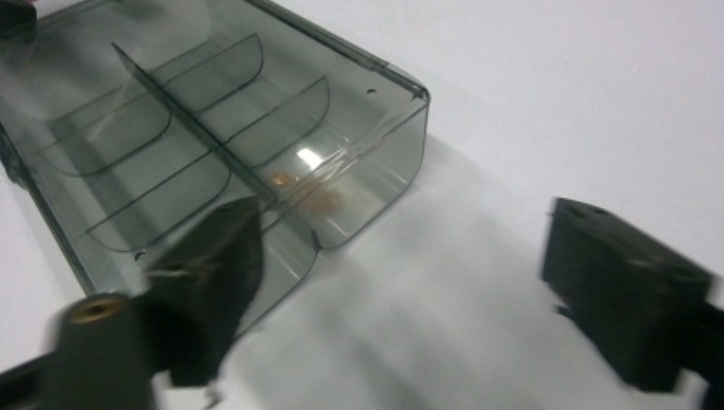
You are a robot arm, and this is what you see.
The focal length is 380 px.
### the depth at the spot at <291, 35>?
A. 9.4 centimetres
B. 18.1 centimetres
B.

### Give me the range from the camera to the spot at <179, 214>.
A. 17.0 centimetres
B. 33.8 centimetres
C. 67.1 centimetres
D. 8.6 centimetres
A.

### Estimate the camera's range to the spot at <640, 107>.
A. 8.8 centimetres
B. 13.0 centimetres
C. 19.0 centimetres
C.

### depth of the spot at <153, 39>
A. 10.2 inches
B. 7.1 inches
A.

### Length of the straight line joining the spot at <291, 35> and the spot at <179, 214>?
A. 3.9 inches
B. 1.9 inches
A.

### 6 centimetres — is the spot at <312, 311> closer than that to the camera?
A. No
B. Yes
A.

